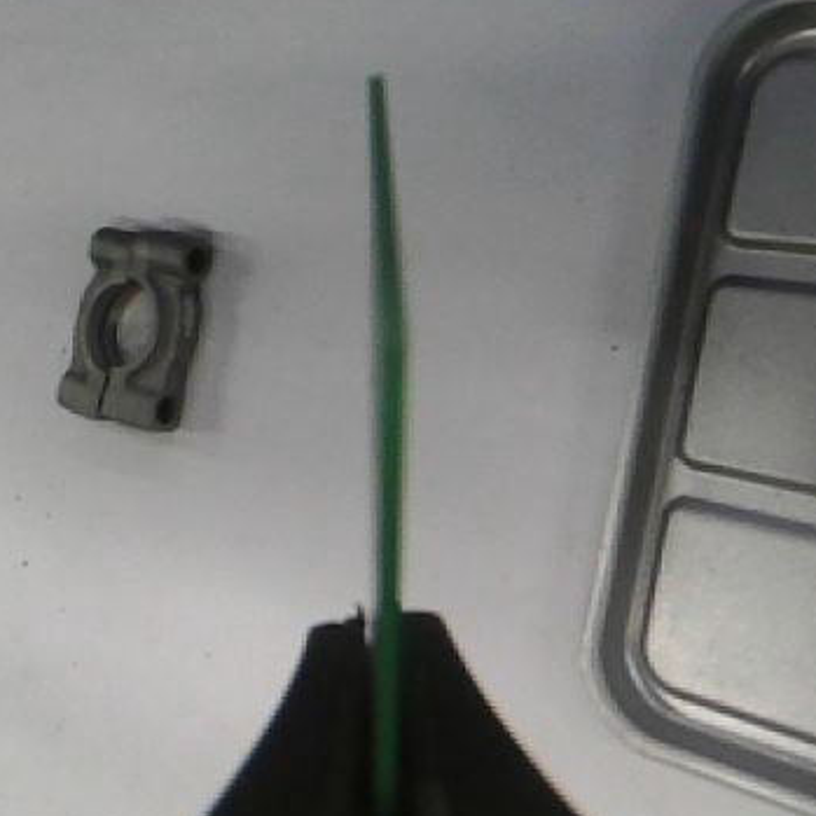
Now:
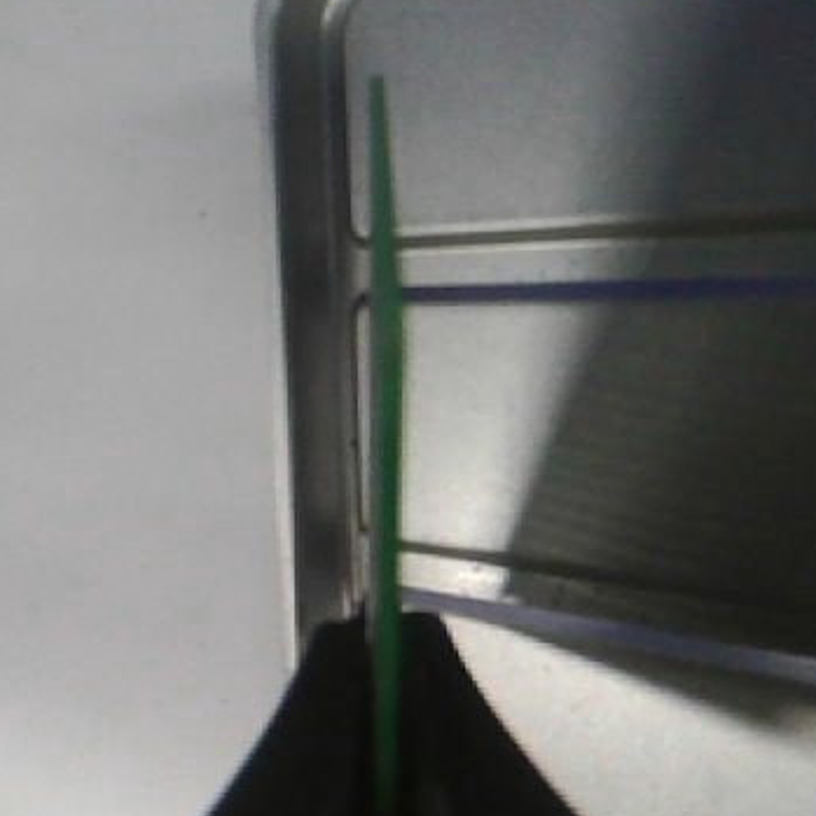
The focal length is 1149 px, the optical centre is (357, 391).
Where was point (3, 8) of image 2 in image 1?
[422, 14]
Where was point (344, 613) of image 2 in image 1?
[650, 516]
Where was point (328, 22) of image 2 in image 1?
[743, 77]
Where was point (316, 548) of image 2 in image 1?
[642, 461]
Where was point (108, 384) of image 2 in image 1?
[450, 318]
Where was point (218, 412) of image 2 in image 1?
[555, 352]
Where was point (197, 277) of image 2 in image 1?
[562, 246]
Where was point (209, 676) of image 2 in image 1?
[495, 557]
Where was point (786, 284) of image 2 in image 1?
out of view
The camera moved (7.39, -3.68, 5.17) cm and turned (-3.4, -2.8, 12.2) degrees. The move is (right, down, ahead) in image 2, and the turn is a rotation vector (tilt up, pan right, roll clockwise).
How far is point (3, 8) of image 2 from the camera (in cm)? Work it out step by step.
In image 1: (422, 14)
Lens distortion: small
Without the rotation = (422, 14) rotated by (3.4, 2.8, -12.2) degrees = (390, -75)
Disparity in x = 390 − 3 = 387 px
Pixels from centre = 390 − 357 = 33 px
Depth = (focal length × move right − pixels from centre × move ahead) ÷ disparity = (1149 × 7.39 − 33 × 5.17) ÷ 387 = (8491.11 − 170.61) ÷ 387 = 8320.5 ÷ 387 = 21.5 cm
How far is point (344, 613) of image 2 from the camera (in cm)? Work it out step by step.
In image 1: (650, 516)
Lens distortion: small
Without the rotation = (650, 516) rotated by (3.4, 2.8, -12.2) degrees = (722, 378)
Disparity in x = 722 − 344 = 378 px
Pixels from centre = 722 − 357 = 365 px
Depth = (focal length × move right − pixels from centre × move ahead) ÷ disparity = (1149 × 7.39 − 365 × 5.17) ÷ 378 = (8491.11 − 1887.05) ÷ 378 = 6604.06 ÷ 378 = 17.5 cm
